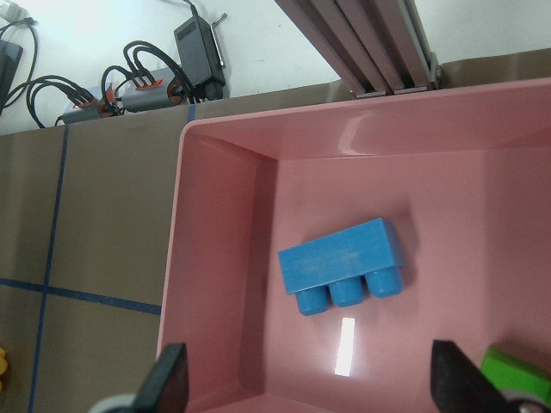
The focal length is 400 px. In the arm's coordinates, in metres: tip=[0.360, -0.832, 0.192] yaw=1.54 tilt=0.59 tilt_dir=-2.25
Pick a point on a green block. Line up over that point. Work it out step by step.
Green block: at (510, 373)
Where the gripper would land: (404, 323)
Gap right in the image ≈ 0.070 m
Gap up in the image ≈ -0.031 m
Image right, in the arm's axes = (cos(yaw), sin(yaw)) = (cos(1.54), sin(1.54)) = (0.031, 1.000)
Image up, in the arm's axes = (-sin(yaw), cos(yaw)) = (-1.000, 0.031)
Move = gap right * image right + gap up * image up = 0.070 * (0.031, 1.000) + (-0.031) * (-1.000, 0.031) = (0.033, 0.069) m
New position = tip + move = (0.360, -0.832) + (0.033, 0.069) = (0.393, -0.763) m
Length of the move = sqrt(0.033^2 + 0.069^2) = 0.076 m
Lined up to begin with (within 0.02 m)? 0.076 >= 0.02, so no
